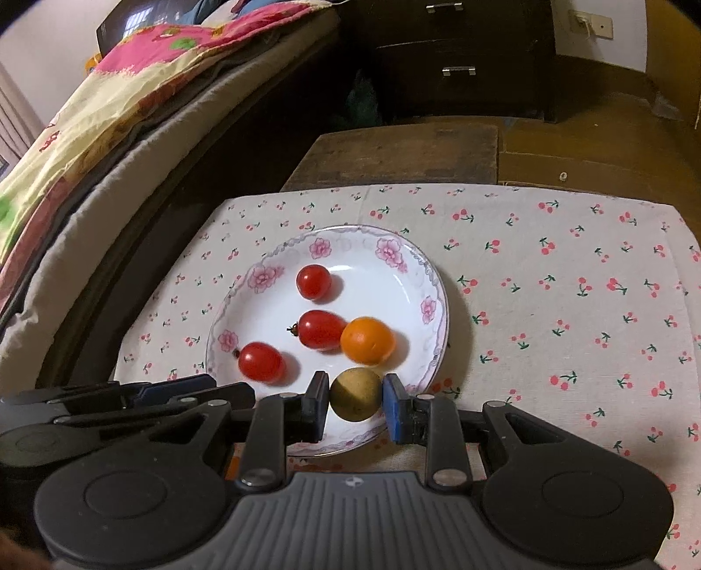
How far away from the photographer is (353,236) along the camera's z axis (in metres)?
0.27

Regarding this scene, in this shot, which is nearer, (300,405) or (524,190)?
(300,405)

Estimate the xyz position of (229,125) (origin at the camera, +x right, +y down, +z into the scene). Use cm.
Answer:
(-20.3, -29.4, 44.8)

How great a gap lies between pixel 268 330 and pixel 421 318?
0.415 ft

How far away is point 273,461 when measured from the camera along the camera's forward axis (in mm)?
62

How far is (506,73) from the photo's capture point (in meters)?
0.64

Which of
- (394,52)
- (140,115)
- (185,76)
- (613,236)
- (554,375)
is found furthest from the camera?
(394,52)

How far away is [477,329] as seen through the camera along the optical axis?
0.716 feet

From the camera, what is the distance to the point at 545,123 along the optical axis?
2.342ft

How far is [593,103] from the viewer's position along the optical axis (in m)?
0.71

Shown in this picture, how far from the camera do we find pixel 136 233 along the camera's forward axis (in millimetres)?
349

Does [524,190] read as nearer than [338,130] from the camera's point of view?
Yes

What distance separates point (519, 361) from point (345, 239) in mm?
166

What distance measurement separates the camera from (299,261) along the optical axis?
0.28m

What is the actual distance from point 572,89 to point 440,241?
3.684 feet

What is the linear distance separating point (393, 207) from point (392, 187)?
1.49 inches

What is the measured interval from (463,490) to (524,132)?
94.9cm

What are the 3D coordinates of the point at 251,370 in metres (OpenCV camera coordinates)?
(-0.072, 0.046, 0.221)

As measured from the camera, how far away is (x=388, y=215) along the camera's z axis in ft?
0.99

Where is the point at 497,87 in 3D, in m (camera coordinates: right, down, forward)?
(0.399, -0.602, 0.690)

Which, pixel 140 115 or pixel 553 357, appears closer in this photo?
pixel 553 357

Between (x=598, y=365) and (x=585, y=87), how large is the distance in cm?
123.3

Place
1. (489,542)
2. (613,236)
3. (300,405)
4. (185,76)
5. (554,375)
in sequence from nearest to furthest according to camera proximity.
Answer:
1. (489,542)
2. (300,405)
3. (554,375)
4. (613,236)
5. (185,76)
